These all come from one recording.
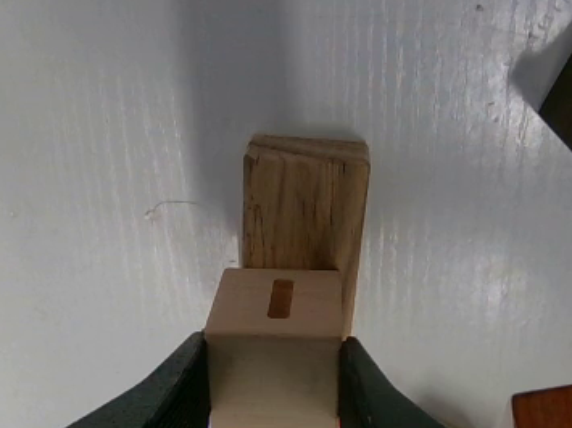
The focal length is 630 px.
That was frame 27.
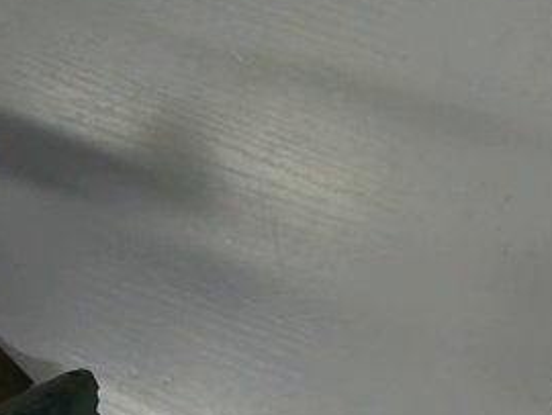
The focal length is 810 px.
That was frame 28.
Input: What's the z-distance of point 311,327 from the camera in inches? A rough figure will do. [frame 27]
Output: 5 in.
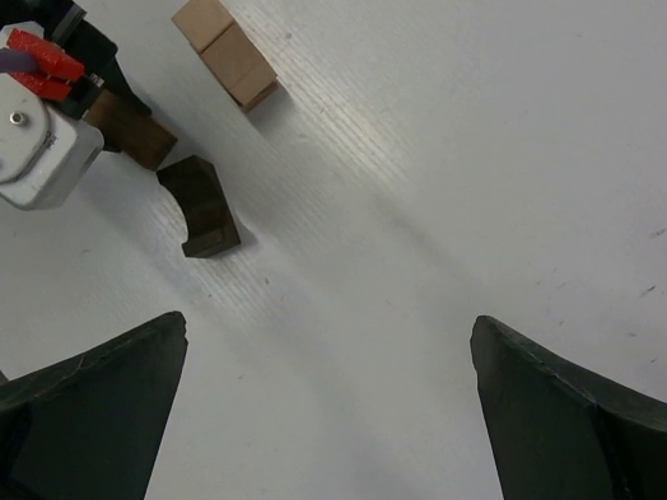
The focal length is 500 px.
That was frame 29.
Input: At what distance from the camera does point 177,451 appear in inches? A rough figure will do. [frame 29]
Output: 14 in.
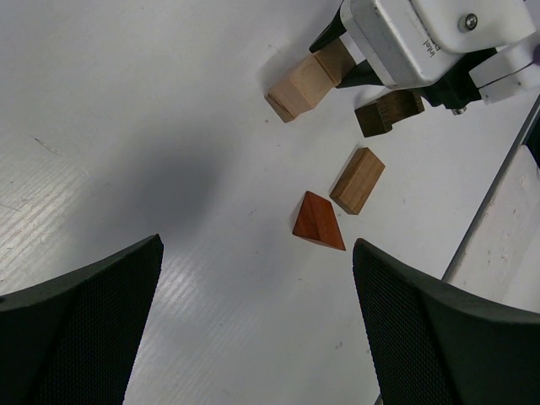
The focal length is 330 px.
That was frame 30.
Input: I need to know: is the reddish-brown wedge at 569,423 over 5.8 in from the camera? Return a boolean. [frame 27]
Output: True
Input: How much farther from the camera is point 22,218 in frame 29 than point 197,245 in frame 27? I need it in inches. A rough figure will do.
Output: 8 in.
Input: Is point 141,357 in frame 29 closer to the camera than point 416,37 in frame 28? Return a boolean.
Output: True
